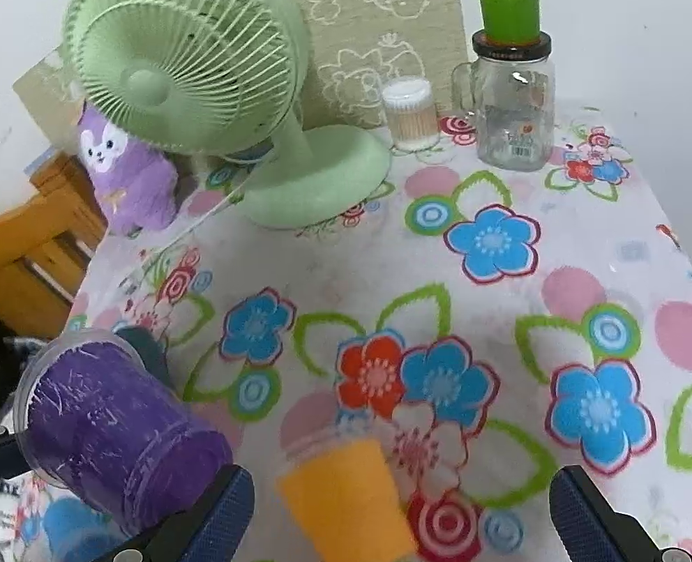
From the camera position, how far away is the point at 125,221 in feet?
1.747

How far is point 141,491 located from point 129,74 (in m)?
0.290

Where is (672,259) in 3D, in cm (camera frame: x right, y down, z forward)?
(28.2, -3.2, 29.9)

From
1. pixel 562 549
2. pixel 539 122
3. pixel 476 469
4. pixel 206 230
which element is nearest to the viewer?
pixel 562 549

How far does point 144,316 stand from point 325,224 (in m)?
0.224

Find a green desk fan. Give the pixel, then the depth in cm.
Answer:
(237, 88), 28.5 cm

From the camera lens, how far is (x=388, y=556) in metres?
0.193

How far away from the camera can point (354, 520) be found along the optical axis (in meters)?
0.201

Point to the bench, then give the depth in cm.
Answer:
(544, 312), 30.5 cm

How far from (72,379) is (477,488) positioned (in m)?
0.236

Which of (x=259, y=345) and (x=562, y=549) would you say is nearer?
(x=562, y=549)

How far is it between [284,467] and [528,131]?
36.3cm

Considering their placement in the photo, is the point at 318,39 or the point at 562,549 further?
the point at 318,39

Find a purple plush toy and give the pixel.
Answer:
[125, 172]

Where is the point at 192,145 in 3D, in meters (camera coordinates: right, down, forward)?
(-0.134, -0.121, 0.345)

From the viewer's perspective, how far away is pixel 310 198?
44.7cm

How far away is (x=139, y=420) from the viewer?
13.0cm

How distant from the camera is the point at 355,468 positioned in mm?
216

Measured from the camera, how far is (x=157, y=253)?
1.659 feet

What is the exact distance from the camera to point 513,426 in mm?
258

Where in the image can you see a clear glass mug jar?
[513,109]

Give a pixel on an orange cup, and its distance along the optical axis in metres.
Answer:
(345, 517), 0.202 metres
